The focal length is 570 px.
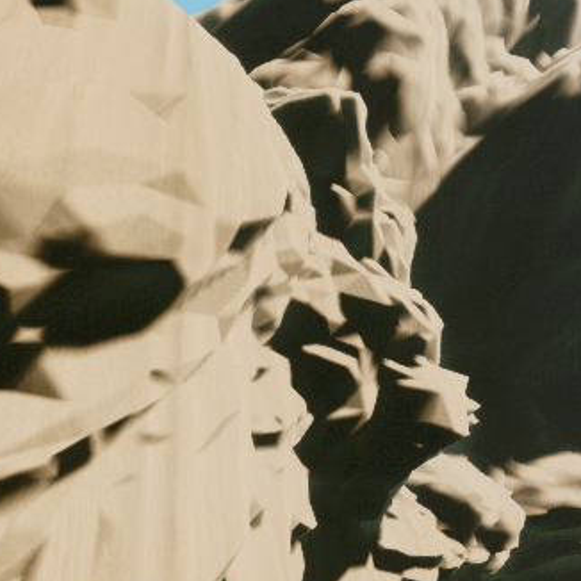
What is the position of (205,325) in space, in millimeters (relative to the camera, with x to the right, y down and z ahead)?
(-1306, 508, 8490)

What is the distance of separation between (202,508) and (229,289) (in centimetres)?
330

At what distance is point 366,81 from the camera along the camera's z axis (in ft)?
75.2

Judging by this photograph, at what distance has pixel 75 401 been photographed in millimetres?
5811

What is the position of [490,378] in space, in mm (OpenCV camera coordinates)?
(9853, 4382, 31845)

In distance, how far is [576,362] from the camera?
33.5m

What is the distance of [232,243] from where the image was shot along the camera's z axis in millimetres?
8311

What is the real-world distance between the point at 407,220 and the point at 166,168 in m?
16.1

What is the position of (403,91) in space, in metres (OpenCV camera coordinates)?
(4.25, -7.84, 23.09)

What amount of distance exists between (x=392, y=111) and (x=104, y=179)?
19219 millimetres

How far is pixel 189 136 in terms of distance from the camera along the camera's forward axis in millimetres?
7480

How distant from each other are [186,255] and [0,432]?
9.19ft

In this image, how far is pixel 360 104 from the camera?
1642cm

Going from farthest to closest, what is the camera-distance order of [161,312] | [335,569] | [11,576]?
[335,569]
[161,312]
[11,576]

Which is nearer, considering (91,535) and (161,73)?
(91,535)

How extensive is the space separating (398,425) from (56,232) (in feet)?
37.6

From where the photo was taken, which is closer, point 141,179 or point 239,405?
point 141,179

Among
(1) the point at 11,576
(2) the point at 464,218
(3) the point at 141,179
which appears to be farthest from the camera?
(2) the point at 464,218

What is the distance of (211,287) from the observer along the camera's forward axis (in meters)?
8.22

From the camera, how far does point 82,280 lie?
6.03 metres

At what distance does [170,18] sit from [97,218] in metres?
5.82

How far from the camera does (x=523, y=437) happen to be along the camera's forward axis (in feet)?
103

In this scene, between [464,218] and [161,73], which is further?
[464,218]
